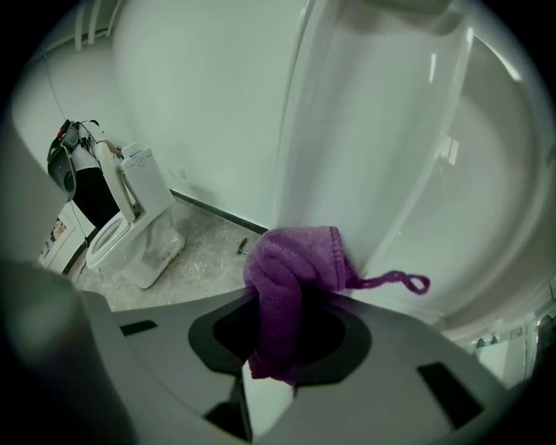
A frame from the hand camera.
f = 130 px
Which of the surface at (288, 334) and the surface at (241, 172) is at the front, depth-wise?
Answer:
surface at (288, 334)
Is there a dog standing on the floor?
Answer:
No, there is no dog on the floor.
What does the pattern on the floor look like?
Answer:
The floor has a mottled, stone-like pattern in greyish tones.
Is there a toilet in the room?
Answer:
Yes, there is.
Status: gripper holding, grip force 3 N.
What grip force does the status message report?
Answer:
The status message reports a grip force of 3 N.
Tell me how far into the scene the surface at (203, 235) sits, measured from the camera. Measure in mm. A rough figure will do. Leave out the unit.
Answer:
945
